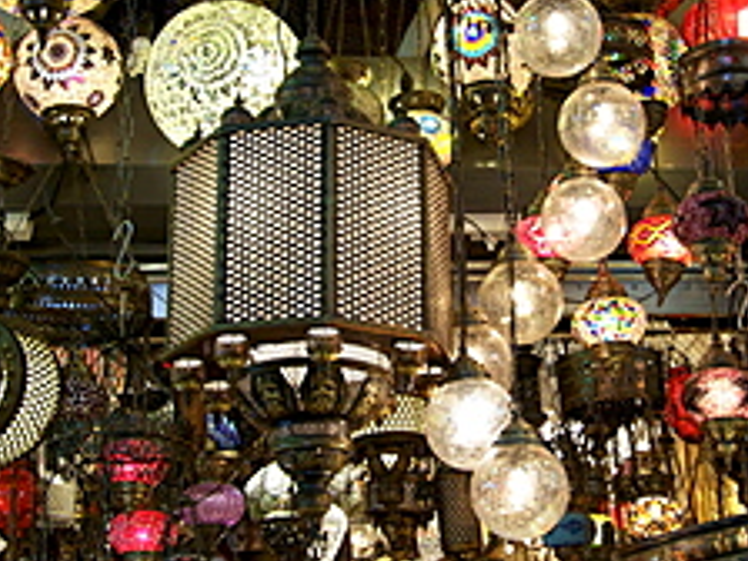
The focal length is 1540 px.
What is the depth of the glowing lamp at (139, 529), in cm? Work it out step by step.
Edge pixels: (106, 532), (171, 532)
Actual size ≈ 20.6 cm
Apparent size = 171 - 106 = 65 px
Depth = focal length · actual size / apparent size = 1540 · 20.6 / 65 = 488.1 cm
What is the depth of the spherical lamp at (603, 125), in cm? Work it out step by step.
Edge pixels: (602, 79), (602, 171)
Actual size ≈ 20.6 cm
Apparent size = 171 - 79 = 92 px
Depth = focal length · actual size / apparent size = 1540 · 20.6 / 92 = 344.8 cm
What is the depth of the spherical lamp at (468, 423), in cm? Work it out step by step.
Edge pixels: (468, 376), (468, 471)
Actual size ≈ 18.1 cm
Apparent size = 471 - 376 = 95 px
Depth = focal length · actual size / apparent size = 1540 · 18.1 / 95 = 293.4 cm
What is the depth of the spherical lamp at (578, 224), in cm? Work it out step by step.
Edge pixels: (583, 172), (583, 264)
Actual size ≈ 21.9 cm
Apparent size = 264 - 172 = 92 px
Depth = focal length · actual size / apparent size = 1540 · 21.9 / 92 = 366.6 cm
